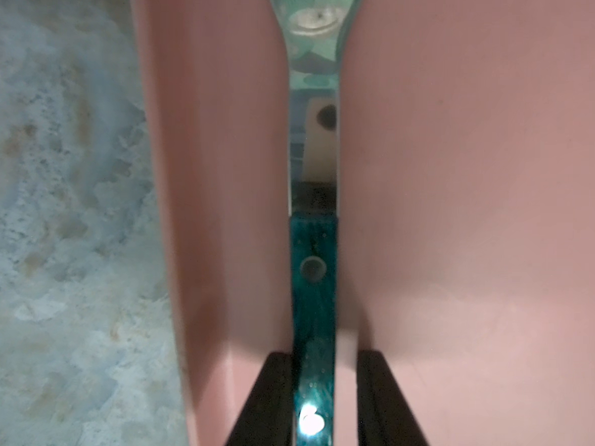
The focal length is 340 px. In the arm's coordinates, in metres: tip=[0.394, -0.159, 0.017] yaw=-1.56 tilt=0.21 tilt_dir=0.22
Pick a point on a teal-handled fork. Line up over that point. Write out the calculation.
Teal-handled fork: at (314, 77)
Where the gripper would land: (325, 365)
Error right in the image ≈ -0.002 m
Error up in the image ≈ 0.073 m
Image right, in the arm's axes = (cos(yaw), sin(yaw)) = (cos(-1.56), sin(-1.56)) = (0.011, -1.000)
Image up, in the arm's axes = (-sin(yaw), cos(yaw)) = (1.000, 0.011)
Move = error right * image right + error up * image up = -0.002 * (0.011, -1.000) + 0.073 * (1.000, 0.011) = (0.073, 0.003) m
Target = tip + move = (0.394, -0.159) + (0.073, 0.003) = (0.467, -0.156) m
Length of the move = sqrt(0.073^2 + 0.003^2) = 0.073 m
Lined up before moving (within 0.02 m)? 0.073 >= 0.02, so no
